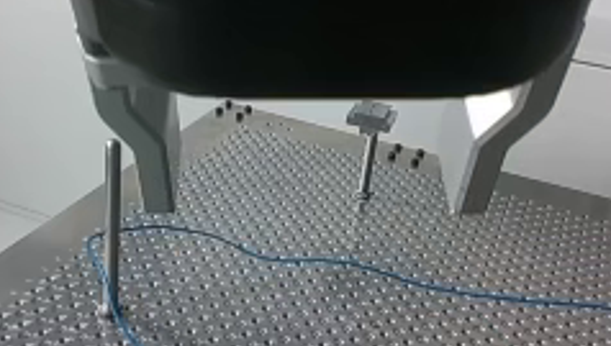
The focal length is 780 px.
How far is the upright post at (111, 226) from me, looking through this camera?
60 centimetres

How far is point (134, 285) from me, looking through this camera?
68 centimetres

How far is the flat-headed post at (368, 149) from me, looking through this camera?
85 centimetres

